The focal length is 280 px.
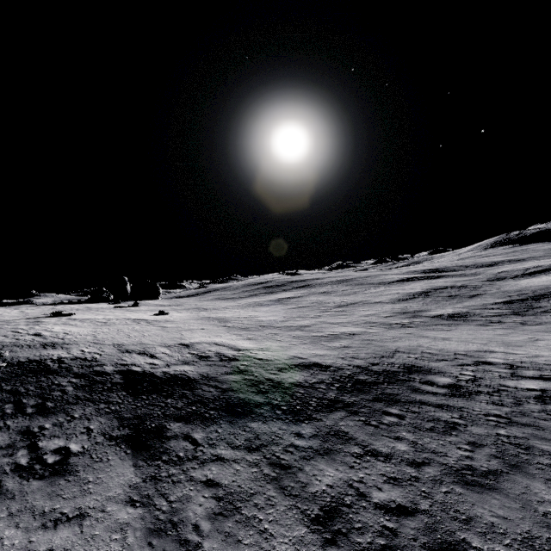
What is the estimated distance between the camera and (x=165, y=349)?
69.2ft

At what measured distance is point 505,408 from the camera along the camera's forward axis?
11.5 meters

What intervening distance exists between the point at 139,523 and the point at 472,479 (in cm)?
979

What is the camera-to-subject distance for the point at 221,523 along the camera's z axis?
25.1ft

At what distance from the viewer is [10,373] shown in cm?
1571

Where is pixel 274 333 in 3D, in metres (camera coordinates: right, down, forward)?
(-0.13, 5.66, 26.83)

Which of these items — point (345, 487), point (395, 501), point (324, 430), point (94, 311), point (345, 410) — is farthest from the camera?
point (94, 311)

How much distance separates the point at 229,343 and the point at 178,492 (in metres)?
14.9

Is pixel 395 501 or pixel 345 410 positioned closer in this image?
pixel 395 501

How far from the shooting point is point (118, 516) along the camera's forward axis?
311 inches

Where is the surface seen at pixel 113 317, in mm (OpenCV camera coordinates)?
(-21722, 5589, 36875)

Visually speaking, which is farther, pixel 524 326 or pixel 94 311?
pixel 94 311

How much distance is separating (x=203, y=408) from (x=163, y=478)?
13.5 feet

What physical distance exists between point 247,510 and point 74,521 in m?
4.83

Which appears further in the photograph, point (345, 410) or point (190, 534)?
point (345, 410)

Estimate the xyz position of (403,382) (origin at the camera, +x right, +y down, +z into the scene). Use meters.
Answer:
(6.80, 5.70, 14.66)

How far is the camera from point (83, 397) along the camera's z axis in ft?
45.9

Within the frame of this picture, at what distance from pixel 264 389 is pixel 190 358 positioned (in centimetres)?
717

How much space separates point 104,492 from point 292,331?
20227 millimetres

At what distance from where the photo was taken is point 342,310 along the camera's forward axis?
123 feet

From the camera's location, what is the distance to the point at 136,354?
781 inches

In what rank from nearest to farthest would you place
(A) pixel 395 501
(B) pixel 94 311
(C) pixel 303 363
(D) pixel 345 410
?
(A) pixel 395 501
(D) pixel 345 410
(C) pixel 303 363
(B) pixel 94 311

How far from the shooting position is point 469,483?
323 inches
